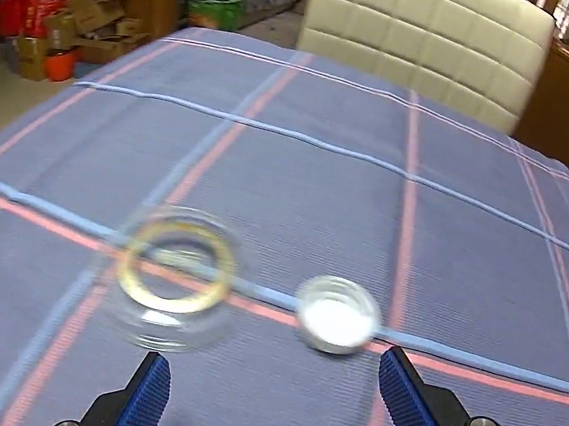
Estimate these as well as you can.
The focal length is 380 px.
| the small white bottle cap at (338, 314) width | 4.3 cm |
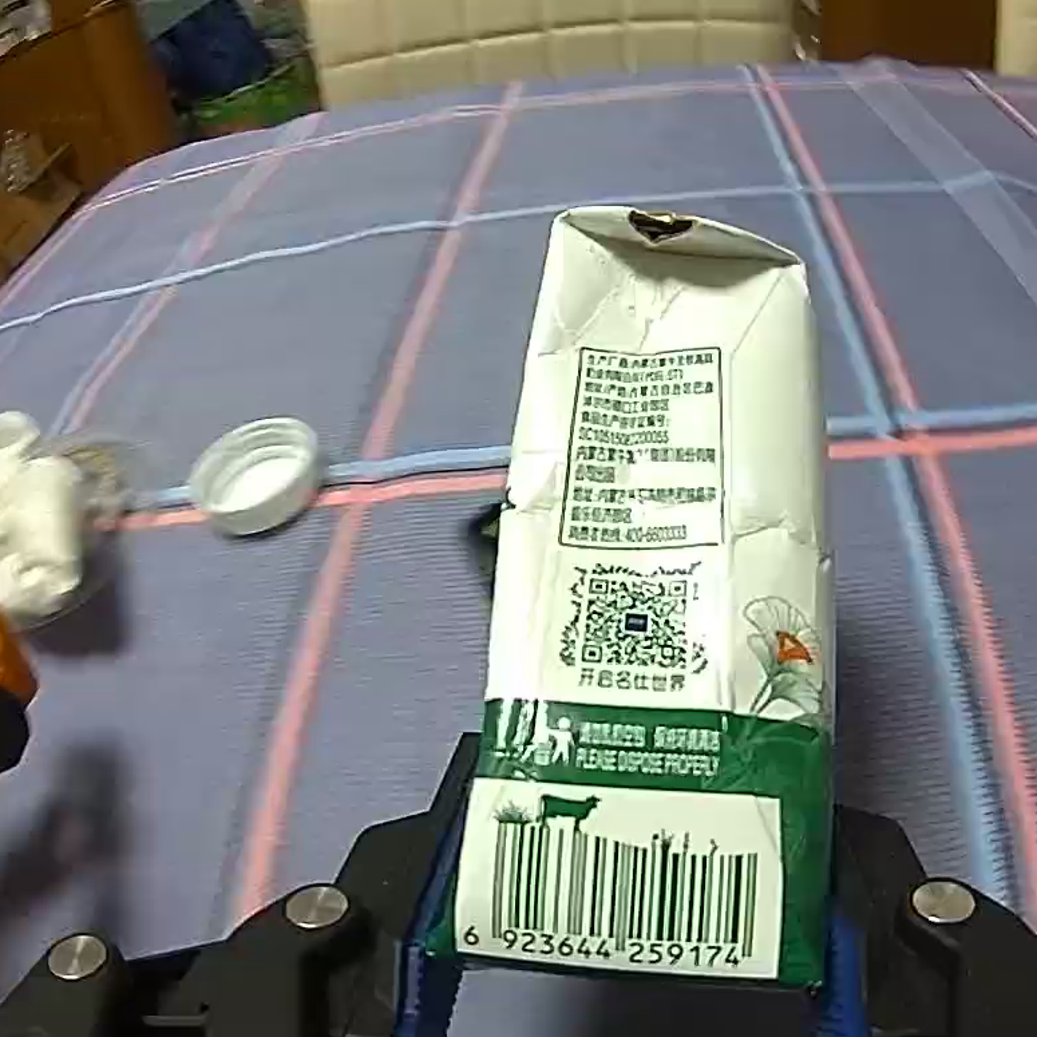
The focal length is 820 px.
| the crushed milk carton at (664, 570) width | 3.8 cm |
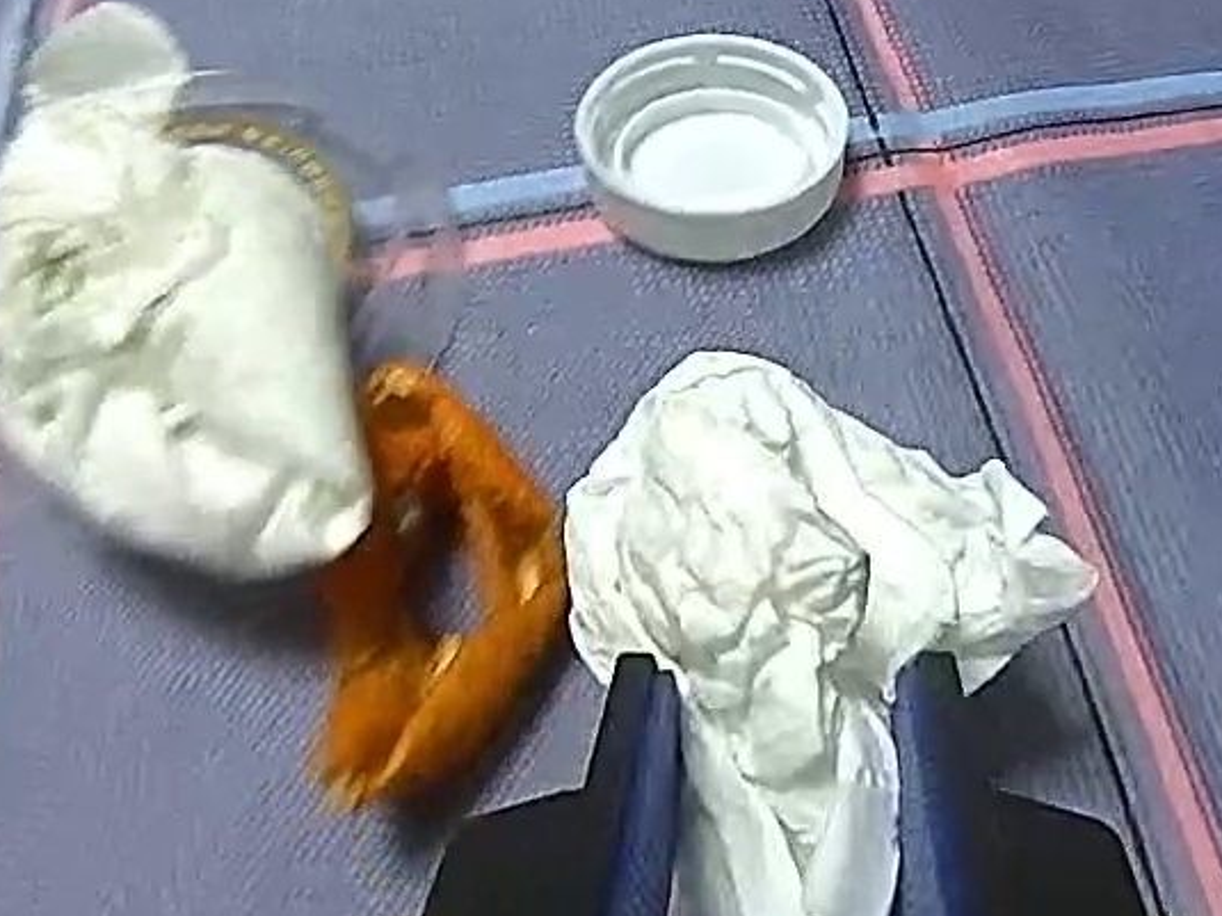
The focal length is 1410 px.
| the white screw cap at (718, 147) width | 4.0 cm |
